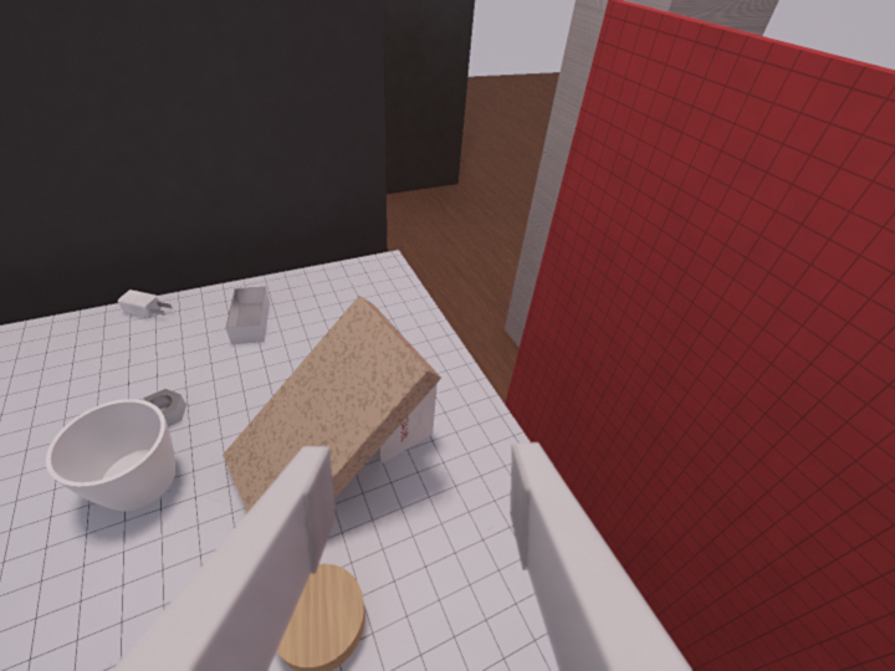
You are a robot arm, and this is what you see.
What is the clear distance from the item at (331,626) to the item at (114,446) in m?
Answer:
around 0.135 m
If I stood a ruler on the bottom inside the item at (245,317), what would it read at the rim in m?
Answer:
around 0.024 m
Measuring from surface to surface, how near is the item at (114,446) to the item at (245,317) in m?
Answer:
around 0.133 m
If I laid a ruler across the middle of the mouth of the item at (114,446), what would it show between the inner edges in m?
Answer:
around 0.072 m
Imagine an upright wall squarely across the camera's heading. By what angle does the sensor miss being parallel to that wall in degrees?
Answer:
around 43 deg
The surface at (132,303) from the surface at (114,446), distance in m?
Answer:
around 0.202 m
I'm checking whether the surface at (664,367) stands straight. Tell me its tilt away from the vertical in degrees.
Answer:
around 0 deg
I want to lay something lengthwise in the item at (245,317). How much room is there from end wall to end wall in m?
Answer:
around 0.068 m
